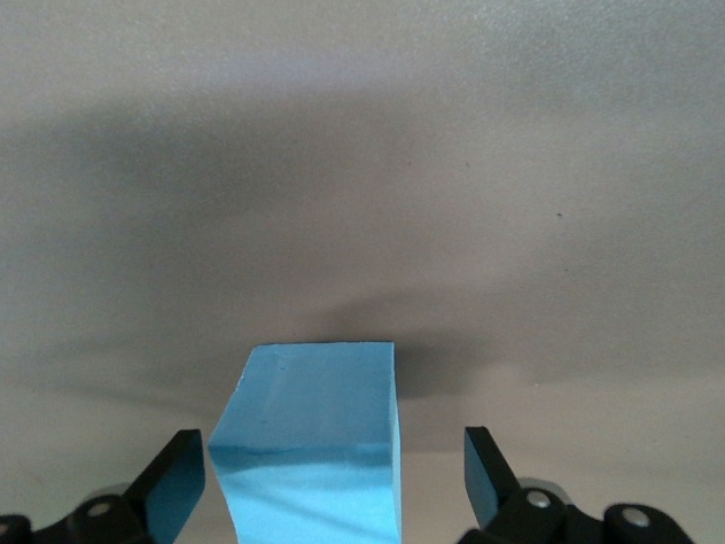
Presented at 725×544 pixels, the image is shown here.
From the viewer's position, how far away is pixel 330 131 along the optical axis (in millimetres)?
158

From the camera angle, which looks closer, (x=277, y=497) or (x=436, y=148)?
(x=277, y=497)

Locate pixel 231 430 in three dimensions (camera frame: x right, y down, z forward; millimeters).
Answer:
(-41, 49, 136)

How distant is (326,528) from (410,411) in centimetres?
7.8

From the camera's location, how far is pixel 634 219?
0.163 m

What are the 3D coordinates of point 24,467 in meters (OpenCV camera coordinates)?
(-0.188, 0.109, 0.245)

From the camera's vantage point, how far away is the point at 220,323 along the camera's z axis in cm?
19.7

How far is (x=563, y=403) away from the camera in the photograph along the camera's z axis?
20.2 centimetres

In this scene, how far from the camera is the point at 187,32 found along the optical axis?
0.147m

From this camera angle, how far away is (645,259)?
169 mm

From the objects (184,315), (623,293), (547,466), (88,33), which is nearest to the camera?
(88,33)

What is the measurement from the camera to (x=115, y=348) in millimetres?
207

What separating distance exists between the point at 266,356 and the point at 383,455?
7.1 centimetres

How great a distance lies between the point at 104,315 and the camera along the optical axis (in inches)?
7.83

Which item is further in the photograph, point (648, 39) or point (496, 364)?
point (496, 364)

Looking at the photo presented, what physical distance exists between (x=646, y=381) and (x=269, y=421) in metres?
0.163

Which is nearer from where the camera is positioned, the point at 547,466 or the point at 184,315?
the point at 184,315

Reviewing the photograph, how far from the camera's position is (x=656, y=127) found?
5.84 inches

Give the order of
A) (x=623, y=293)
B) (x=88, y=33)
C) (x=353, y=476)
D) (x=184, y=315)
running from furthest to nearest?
(x=184, y=315) → (x=623, y=293) → (x=88, y=33) → (x=353, y=476)

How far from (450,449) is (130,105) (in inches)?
8.03

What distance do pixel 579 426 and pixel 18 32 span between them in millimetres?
273

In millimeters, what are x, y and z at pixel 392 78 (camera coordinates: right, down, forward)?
(10, -65, 149)

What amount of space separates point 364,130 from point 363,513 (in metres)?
0.126
